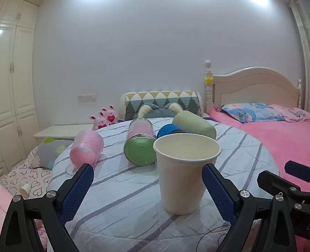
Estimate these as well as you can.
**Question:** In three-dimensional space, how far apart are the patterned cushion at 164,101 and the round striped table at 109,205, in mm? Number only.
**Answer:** 1085

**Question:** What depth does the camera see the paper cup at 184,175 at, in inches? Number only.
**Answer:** 4.7

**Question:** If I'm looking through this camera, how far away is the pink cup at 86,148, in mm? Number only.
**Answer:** 231

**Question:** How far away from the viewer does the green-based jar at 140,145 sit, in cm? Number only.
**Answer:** 24.8

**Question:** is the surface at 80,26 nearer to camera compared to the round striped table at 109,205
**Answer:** no

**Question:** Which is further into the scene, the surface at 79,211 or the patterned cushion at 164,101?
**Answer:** patterned cushion at 164,101

